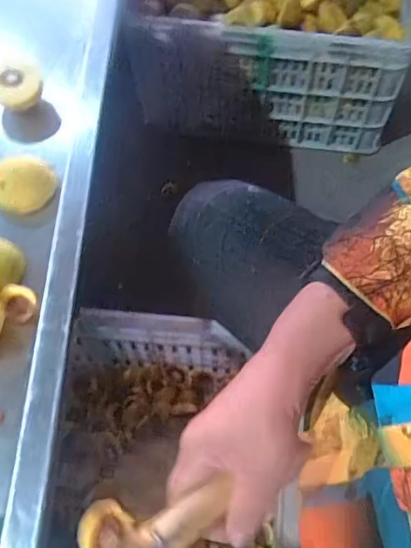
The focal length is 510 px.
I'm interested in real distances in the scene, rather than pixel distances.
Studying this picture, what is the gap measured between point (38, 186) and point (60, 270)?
0.126m

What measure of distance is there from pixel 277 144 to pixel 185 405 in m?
0.600

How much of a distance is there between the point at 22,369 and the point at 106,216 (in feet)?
2.655

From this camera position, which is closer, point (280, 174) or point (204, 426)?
point (204, 426)

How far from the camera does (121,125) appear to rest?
3.485ft

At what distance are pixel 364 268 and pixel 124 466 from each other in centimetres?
45.5

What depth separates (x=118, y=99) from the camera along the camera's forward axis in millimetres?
1013

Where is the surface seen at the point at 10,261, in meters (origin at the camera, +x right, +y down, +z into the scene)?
(-0.177, -0.011, 0.482)

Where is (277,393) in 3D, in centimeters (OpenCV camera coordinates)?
(4.3, 7.1, 29.8)

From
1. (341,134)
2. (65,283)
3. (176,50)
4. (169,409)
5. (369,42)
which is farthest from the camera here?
(341,134)

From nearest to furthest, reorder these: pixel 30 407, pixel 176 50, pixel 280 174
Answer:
pixel 30 407
pixel 176 50
pixel 280 174

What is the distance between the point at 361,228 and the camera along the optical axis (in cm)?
34.9

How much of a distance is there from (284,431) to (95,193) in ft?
3.230

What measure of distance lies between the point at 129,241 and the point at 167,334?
0.673m

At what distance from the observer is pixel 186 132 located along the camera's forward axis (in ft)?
3.458

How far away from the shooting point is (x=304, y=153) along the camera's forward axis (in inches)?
41.41

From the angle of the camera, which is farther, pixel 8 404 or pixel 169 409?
pixel 169 409

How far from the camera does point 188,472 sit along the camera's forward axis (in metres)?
0.302

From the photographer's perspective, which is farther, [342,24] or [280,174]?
[280,174]

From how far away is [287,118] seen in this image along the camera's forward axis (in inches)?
38.23

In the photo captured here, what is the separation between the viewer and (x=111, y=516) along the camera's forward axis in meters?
0.283

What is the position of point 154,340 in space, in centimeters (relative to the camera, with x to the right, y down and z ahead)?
(-6.3, 8.3, 63.5)

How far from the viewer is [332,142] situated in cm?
101.7
